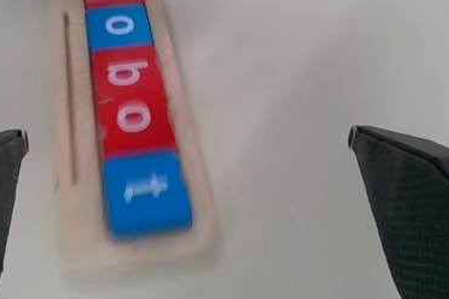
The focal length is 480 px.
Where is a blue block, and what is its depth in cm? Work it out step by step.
Position in the image: (144, 187)
Edges: (106, 200), (186, 189)
Apparent size = √((186 − 106)² + (200 − 189)²) = 81 px
True size ≈ 3.3 cm
Depth = focal length × true size / apparent size = 480 × 3.3 / 81 = 19.6 cm
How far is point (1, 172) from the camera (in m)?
0.089
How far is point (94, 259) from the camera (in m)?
0.178
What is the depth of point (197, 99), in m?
0.222
